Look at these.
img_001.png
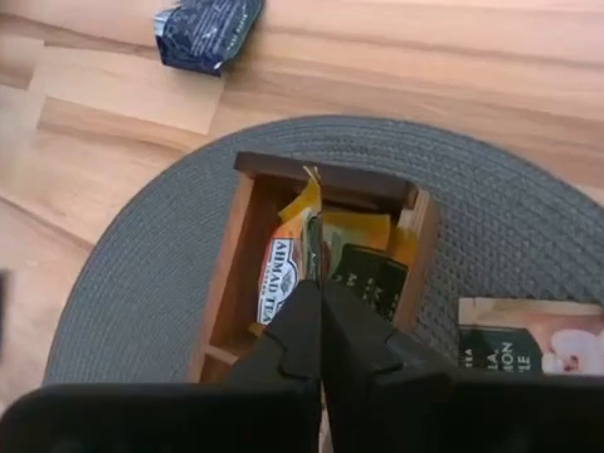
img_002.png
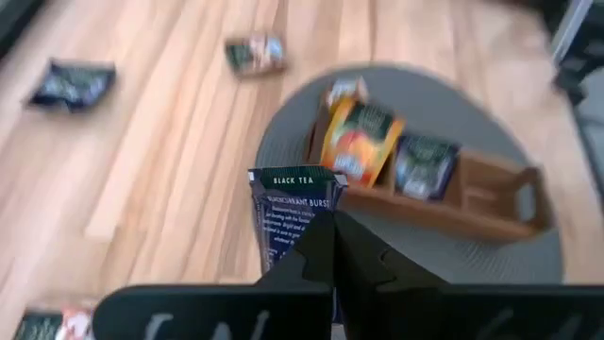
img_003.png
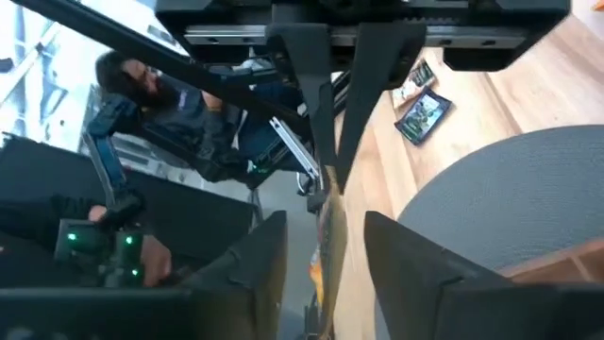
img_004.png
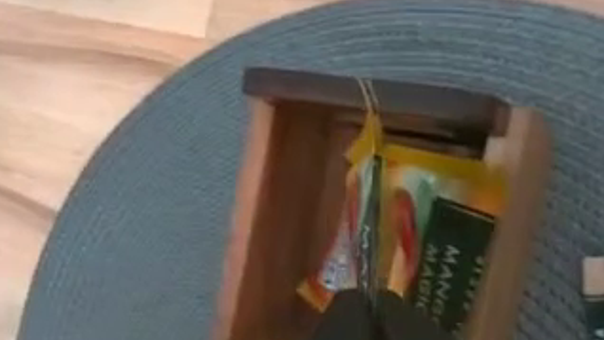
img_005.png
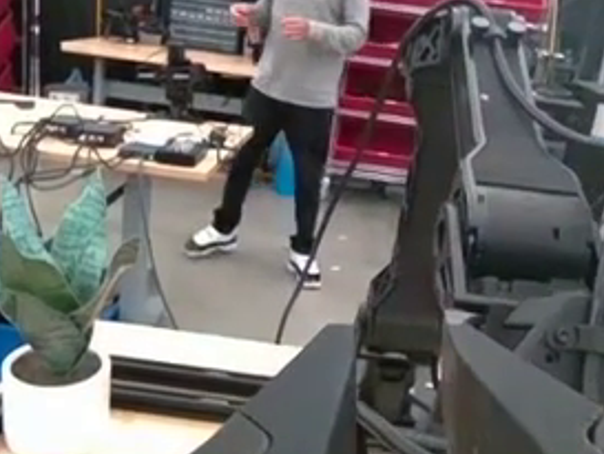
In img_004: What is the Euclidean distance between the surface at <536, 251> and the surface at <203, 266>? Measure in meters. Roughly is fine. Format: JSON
{"value_m": 0.13}
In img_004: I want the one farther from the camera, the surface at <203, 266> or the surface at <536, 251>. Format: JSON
{"value": "surface at <203, 266>"}
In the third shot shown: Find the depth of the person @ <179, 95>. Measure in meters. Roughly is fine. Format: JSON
{"value_m": 1.40}
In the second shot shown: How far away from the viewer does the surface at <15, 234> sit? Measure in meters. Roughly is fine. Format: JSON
{"value_m": 0.25}
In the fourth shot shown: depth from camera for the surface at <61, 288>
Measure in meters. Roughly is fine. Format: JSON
{"value_m": 0.29}
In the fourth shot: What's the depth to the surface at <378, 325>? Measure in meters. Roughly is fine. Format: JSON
{"value_m": 0.09}
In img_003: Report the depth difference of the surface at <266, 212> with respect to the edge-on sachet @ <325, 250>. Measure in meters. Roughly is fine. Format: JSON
{"value_m": 2.38}
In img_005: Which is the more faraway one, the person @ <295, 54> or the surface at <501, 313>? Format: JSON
{"value": "person @ <295, 54>"}
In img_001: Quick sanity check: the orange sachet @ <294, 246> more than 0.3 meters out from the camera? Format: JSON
{"value": false}
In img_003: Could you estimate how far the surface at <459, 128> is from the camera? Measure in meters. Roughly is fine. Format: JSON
{"value_m": 0.40}
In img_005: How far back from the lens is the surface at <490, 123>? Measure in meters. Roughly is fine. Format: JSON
{"value_m": 0.40}
